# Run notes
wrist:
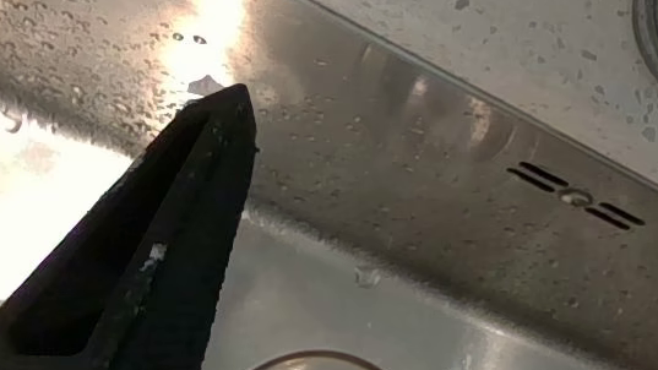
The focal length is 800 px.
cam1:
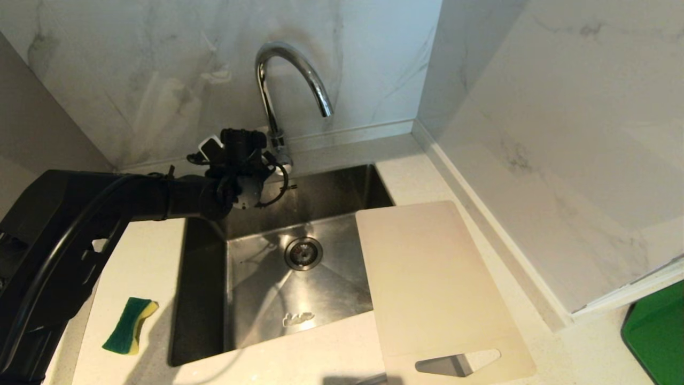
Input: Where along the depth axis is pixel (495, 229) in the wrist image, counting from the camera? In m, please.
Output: 0.326
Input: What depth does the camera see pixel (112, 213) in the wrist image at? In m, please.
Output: 0.097
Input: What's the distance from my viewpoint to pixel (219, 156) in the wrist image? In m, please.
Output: 0.107
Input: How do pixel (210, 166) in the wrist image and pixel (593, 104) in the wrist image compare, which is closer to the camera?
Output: pixel (210, 166) in the wrist image
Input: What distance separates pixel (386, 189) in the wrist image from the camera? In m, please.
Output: 0.330
